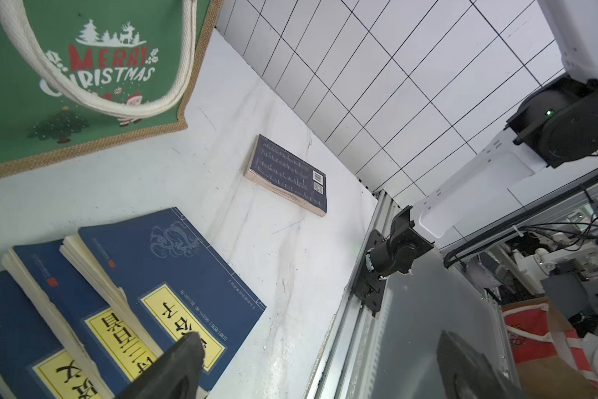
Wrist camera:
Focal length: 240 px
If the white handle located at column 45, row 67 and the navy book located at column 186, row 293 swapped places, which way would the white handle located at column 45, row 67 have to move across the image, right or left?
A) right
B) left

A)

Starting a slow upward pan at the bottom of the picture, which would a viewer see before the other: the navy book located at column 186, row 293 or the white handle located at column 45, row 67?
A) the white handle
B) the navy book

B)

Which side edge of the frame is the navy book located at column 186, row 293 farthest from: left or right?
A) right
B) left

A)

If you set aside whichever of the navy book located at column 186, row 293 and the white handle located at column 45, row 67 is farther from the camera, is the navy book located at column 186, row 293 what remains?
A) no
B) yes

A)

